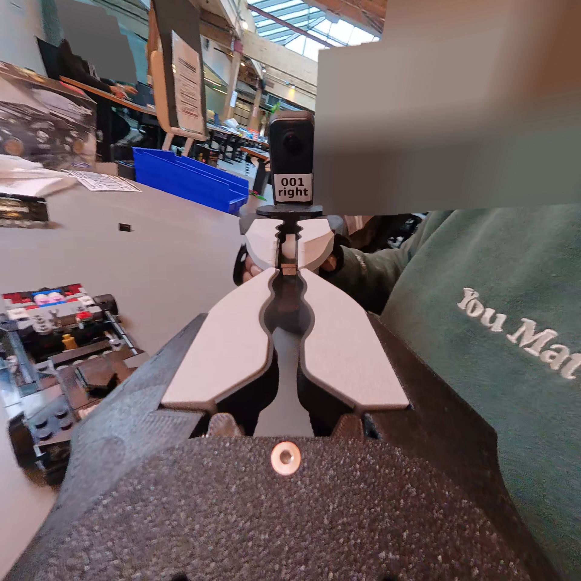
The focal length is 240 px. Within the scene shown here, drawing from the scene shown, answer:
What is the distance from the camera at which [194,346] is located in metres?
0.079

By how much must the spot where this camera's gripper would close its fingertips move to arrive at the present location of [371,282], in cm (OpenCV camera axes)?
(11.9, -0.2, 21.3)

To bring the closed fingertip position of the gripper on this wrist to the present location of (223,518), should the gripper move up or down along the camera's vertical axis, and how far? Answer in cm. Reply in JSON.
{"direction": "down", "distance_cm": 4.8}

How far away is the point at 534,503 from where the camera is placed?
0.324 ft

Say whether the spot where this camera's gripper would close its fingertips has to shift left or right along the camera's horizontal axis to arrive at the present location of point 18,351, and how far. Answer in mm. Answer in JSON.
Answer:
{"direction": "left", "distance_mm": 170}

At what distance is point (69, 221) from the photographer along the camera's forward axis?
13.76 inches

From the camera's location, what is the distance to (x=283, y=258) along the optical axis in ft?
0.702

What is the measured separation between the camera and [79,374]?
5.79 inches

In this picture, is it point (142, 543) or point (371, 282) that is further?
point (371, 282)

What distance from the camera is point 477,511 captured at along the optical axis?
4.3 centimetres

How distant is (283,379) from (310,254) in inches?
5.56

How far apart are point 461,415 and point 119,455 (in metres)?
0.080

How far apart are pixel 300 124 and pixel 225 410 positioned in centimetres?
23.5

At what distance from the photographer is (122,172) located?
2.279ft

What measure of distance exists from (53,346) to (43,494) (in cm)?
9.4

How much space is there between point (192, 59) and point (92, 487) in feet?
4.607

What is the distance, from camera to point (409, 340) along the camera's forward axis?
209 millimetres

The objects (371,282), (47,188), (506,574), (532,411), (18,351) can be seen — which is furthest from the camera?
(47,188)

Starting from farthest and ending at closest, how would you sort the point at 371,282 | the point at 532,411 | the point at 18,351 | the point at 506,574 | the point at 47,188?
1. the point at 47,188
2. the point at 371,282
3. the point at 18,351
4. the point at 532,411
5. the point at 506,574

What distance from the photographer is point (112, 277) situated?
0.922 ft

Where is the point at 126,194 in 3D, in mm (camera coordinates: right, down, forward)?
(-343, -201, 510)

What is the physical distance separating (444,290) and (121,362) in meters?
0.248

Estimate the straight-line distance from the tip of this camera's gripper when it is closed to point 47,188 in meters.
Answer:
0.482

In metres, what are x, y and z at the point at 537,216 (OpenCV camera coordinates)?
(0.152, -0.046, 0.149)

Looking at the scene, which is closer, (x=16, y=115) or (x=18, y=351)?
(x=18, y=351)

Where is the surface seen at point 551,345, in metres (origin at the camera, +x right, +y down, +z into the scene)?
(0.123, 0.026, 0.114)

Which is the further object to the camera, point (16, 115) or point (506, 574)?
point (16, 115)
